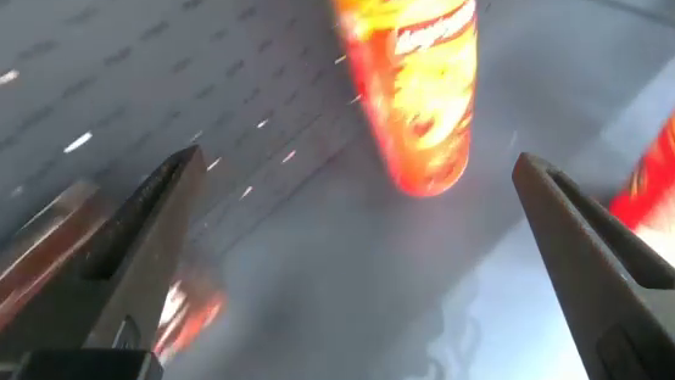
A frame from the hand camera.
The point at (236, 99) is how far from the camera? The distance between the lens and the point at (236, 99) is 0.268 meters.
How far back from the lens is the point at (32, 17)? The point at (32, 17) lies at roughly 0.171 meters from the camera.
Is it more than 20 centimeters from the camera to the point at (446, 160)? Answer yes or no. yes
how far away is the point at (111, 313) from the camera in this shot In camera coordinates, the point at (111, 313) has a depth of 0.073 meters.
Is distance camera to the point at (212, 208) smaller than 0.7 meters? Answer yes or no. yes
